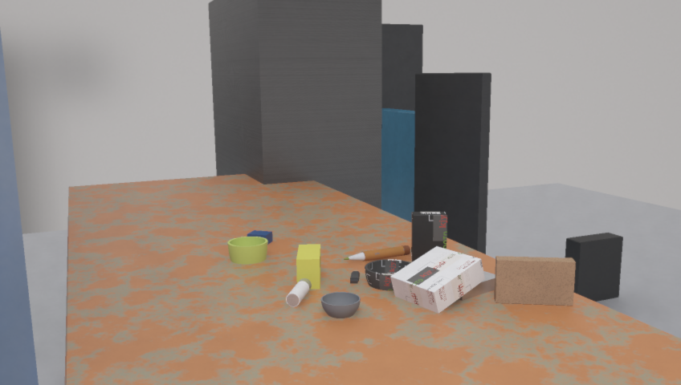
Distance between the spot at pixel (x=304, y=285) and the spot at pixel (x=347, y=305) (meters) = 0.113m
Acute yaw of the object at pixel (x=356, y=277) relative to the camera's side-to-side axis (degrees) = 85 deg
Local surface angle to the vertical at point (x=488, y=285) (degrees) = 1 deg
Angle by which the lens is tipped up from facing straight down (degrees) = 79 deg
